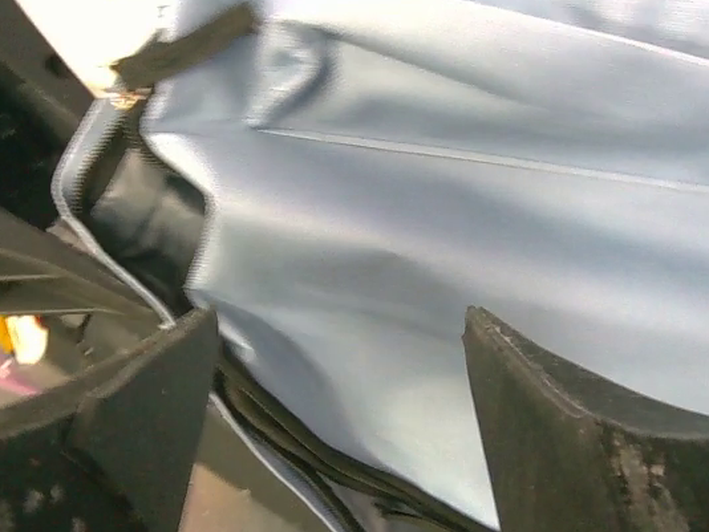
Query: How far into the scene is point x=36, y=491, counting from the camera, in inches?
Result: 2.6 in
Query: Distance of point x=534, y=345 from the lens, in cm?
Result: 10.9 cm
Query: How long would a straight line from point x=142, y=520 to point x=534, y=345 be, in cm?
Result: 8.4 cm
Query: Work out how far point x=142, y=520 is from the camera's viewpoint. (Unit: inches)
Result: 3.9 in
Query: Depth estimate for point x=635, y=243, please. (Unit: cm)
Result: 19.0 cm
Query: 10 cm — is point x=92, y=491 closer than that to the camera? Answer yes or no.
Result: yes
